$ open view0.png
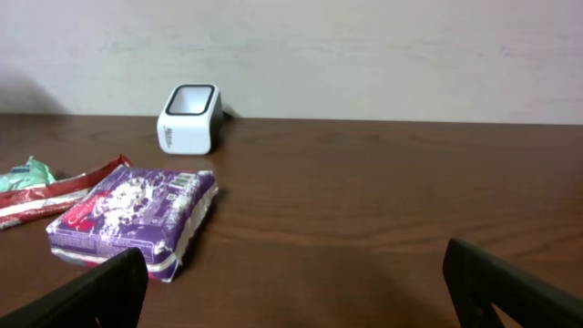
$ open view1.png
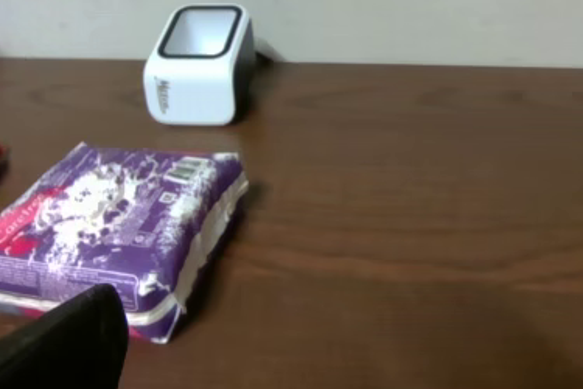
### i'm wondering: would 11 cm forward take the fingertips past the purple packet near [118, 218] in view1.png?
no

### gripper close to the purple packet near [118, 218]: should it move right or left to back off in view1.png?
right

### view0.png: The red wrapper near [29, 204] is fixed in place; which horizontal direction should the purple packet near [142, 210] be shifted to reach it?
left

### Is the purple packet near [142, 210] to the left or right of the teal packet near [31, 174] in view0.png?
right

